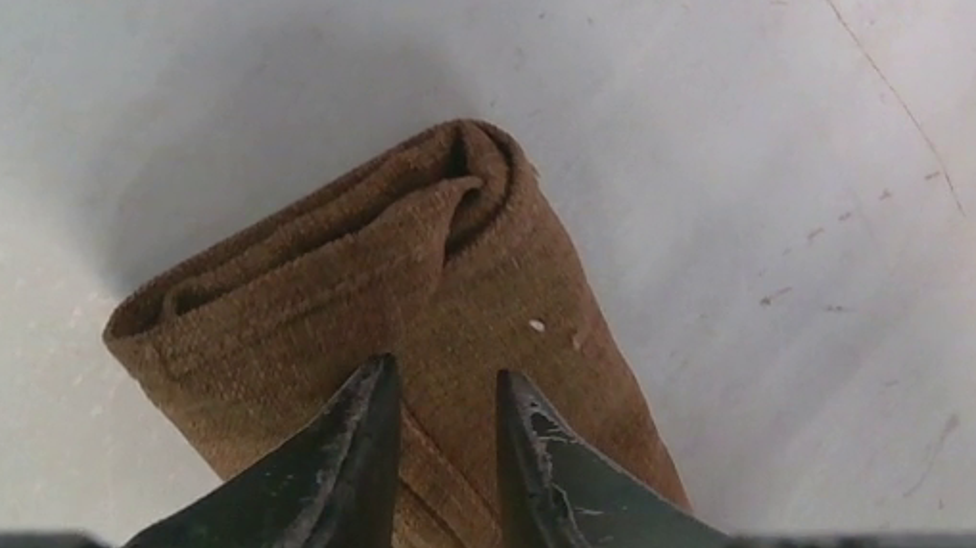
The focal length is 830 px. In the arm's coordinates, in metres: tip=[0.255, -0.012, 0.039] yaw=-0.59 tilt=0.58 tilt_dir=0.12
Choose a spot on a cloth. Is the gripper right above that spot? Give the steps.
Cloth: at (413, 265)
Where the gripper would land: (412, 351)
Error right in the image ≈ 0.000 m
Error up in the image ≈ 0.019 m
Image right, in the arm's axes = (cos(yaw), sin(yaw)) = (cos(-0.59), sin(-0.59)) = (0.831, -0.556)
Image up, in the arm's axes = (-sin(yaw), cos(yaw)) = (0.556, 0.831)
Move = error right · image right + error up · image up = 0.000 · (0.831, -0.556) + 0.019 · (0.556, 0.831) = (0.011, 0.016) m
Target = tip + move = (0.255, -0.012) + (0.011, 0.016) = (0.266, 0.004) m
Distance to move = √(0.011² + 0.016²) = 0.019 m
Lined up (within 0.02 m)? 0.019 < 0.02, so yes
